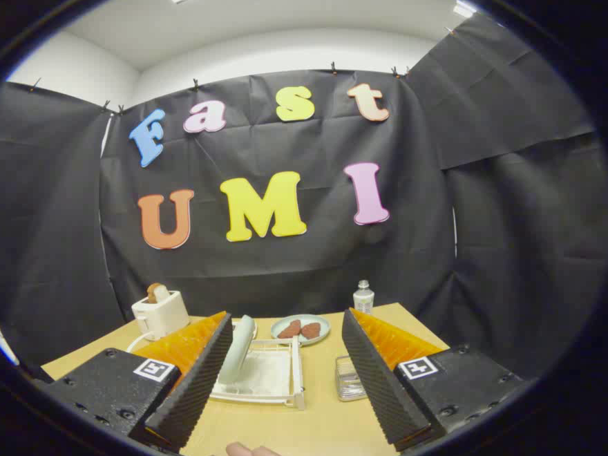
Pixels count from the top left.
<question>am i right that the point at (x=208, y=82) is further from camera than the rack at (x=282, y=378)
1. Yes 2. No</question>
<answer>1.</answer>
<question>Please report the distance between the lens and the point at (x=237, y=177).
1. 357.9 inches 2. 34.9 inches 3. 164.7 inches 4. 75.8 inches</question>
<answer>2.</answer>
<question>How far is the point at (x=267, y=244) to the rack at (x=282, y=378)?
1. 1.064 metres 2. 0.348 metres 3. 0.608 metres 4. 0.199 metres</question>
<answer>3.</answer>
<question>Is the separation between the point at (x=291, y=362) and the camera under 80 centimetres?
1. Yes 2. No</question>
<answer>1.</answer>
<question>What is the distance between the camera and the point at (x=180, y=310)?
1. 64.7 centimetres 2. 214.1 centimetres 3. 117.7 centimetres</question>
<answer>1.</answer>
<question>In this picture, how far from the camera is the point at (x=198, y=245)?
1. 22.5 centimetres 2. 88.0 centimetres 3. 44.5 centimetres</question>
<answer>2.</answer>
